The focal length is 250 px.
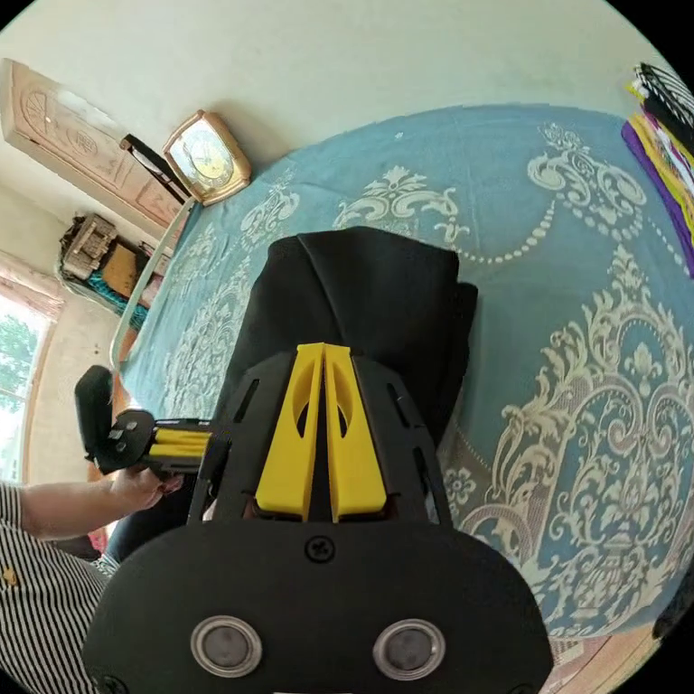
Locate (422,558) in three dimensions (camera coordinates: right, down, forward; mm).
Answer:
(18, 46, 43)

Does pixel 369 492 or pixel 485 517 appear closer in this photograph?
pixel 369 492

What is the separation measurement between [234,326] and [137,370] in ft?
1.883

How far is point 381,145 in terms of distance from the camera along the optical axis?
1.775 feet

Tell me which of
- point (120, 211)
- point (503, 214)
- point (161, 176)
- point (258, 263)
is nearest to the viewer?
point (503, 214)

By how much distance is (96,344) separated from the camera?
203.0 cm

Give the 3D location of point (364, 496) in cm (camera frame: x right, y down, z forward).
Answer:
(0.6, 4.0, 6.1)

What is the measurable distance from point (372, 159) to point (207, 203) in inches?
34.33

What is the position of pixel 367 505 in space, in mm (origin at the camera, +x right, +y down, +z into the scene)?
(6, 41, 59)

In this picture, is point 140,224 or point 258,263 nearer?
point 258,263

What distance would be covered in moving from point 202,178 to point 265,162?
325mm

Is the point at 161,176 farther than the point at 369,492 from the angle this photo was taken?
Yes

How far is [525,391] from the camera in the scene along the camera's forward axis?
0.827ft

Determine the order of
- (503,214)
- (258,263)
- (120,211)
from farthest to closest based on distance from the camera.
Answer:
(120,211), (258,263), (503,214)

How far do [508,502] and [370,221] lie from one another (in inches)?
19.48

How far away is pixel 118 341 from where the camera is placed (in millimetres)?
785

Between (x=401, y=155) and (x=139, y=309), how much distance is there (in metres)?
2.645

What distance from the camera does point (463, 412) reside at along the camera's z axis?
27.7 centimetres

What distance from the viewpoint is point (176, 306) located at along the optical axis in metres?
0.756

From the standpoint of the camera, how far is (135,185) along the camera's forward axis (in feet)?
3.831

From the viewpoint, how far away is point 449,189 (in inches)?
15.87

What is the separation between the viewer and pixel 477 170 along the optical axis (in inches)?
15.29
